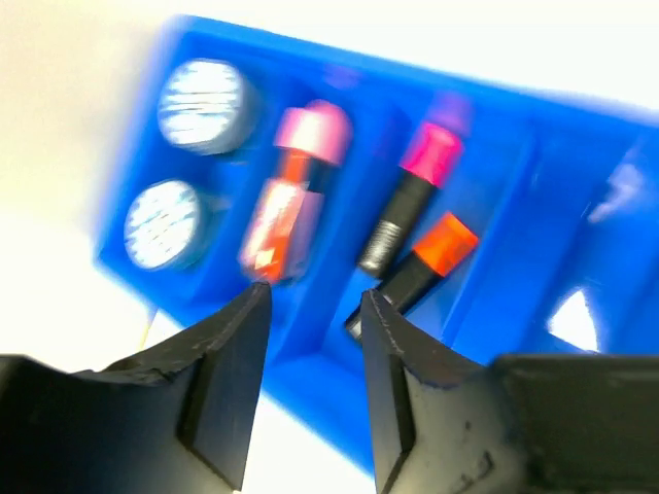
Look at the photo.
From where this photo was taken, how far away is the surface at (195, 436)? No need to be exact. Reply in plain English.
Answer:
Looking through the camera, the surface at (195, 436) is about 0.07 m away.
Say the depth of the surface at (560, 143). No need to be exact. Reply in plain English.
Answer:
The surface at (560, 143) appears at a camera distance of 0.20 m.
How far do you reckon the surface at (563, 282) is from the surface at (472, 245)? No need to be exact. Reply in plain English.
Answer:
The actual distance between the surface at (563, 282) and the surface at (472, 245) is close to 0.06 m.
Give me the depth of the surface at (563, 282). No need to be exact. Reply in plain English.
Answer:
The distance from the camera to the surface at (563, 282) is 0.24 m.
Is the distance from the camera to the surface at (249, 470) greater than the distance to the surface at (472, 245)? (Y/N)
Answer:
Y.
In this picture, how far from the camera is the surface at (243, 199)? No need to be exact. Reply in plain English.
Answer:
The distance from the camera to the surface at (243, 199) is 0.29 m.
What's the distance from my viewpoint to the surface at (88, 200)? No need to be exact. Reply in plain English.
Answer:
The surface at (88, 200) appears at a camera distance of 0.33 m.
